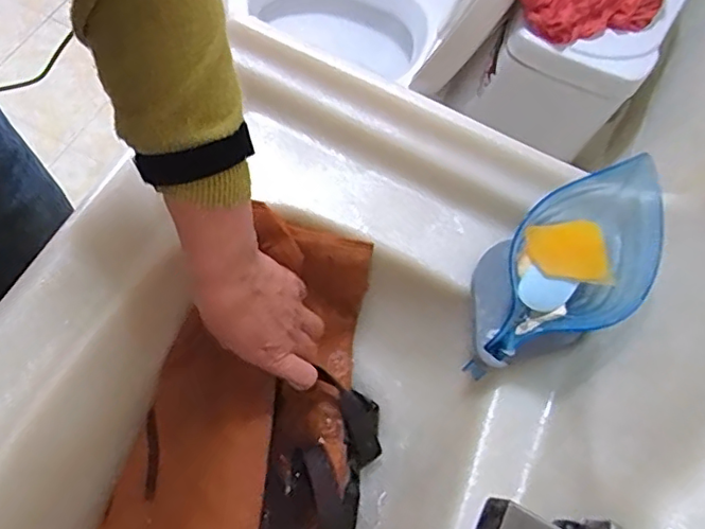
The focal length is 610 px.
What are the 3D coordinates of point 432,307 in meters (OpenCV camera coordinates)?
(0.064, 0.034, 0.524)

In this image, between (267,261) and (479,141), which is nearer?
(267,261)

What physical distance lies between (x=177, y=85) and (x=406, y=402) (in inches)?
13.90

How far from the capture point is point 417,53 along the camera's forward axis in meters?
1.225

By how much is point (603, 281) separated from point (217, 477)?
332 mm

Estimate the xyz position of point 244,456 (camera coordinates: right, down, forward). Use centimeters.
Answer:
(-9.1, 15.7, 51.2)

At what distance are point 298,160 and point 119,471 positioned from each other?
0.303m

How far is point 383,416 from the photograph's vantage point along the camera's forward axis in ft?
1.864

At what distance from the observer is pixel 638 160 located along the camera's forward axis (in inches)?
18.36

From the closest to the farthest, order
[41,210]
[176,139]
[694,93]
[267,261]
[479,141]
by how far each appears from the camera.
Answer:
[176,139]
[267,261]
[479,141]
[41,210]
[694,93]

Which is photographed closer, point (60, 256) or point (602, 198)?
point (60, 256)

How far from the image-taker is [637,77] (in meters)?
0.799

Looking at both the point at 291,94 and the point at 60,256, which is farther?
the point at 291,94

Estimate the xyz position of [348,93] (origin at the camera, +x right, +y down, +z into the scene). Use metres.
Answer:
(-0.004, -0.149, 0.518)

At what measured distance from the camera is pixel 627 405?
419mm

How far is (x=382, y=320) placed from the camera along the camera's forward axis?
1.829 ft

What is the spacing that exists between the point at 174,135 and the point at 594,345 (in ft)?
1.107

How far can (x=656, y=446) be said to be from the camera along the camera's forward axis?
382mm

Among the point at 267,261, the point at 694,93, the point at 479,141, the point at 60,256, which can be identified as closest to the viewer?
the point at 60,256

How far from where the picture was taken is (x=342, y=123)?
1.746 ft

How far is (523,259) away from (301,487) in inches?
9.96

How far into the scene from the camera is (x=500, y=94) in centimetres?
90.9

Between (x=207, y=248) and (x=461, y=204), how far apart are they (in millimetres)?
239
